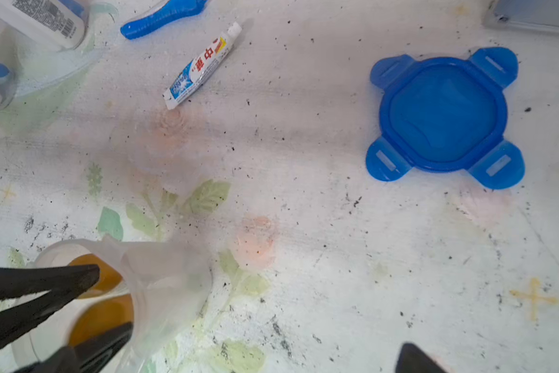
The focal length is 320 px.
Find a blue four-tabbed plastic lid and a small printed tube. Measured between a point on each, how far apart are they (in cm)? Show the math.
Blue four-tabbed plastic lid: pixel (442, 104), depth ≈ 25.3 cm
Small printed tube: pixel (203, 66), depth ≈ 33.0 cm
Offset across the image ≈ 20.2 cm
Depth offset = 33.0 − 25.3 = 7.7 cm
Distance = √(offset across the image² + depth offset²) = √(20.2² + 7.7²) = 21.6 cm
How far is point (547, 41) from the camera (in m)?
0.24
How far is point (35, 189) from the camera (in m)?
0.40
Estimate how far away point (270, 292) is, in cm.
28.1
